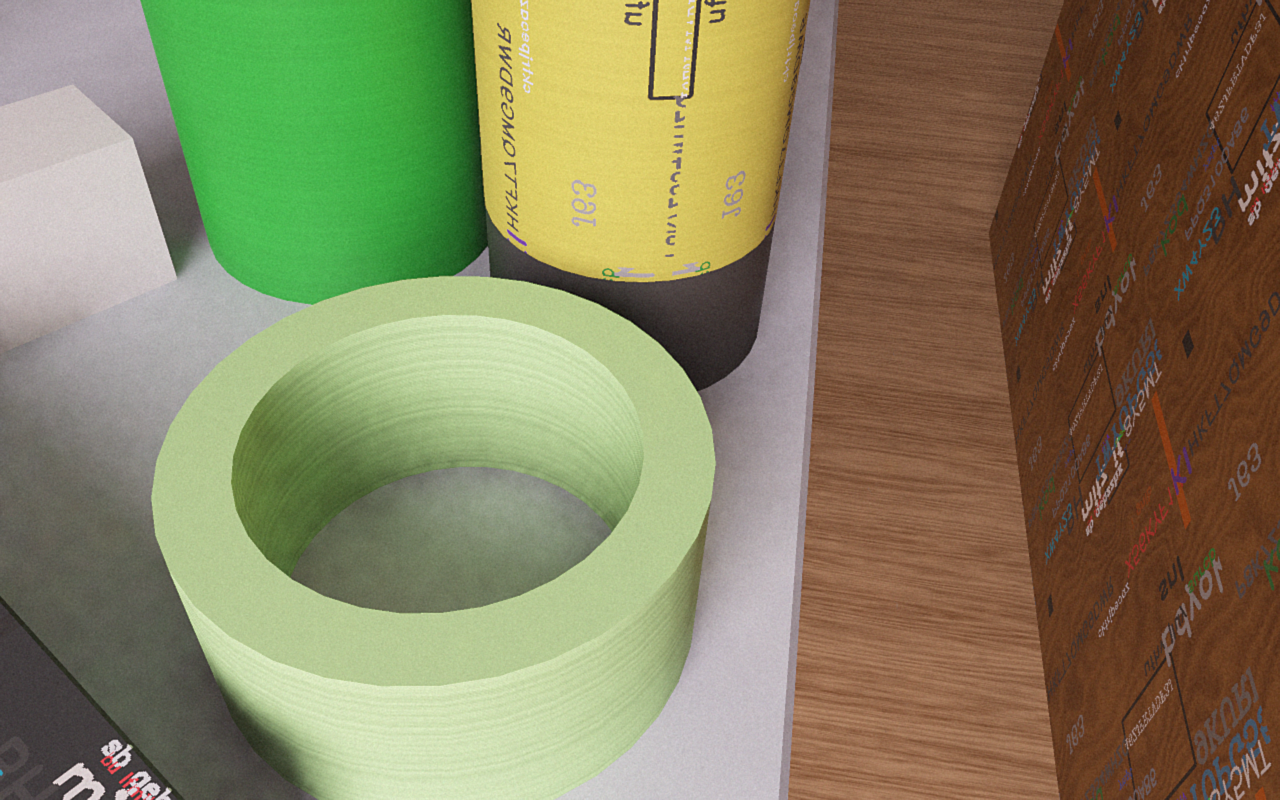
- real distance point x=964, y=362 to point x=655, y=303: 102.5 centimetres
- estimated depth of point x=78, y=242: 28.4 centimetres
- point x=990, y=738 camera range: 88.6 centimetres
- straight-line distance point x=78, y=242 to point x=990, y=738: 80.7 centimetres
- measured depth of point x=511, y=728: 18.1 centimetres
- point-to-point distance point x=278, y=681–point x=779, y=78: 15.7 centimetres
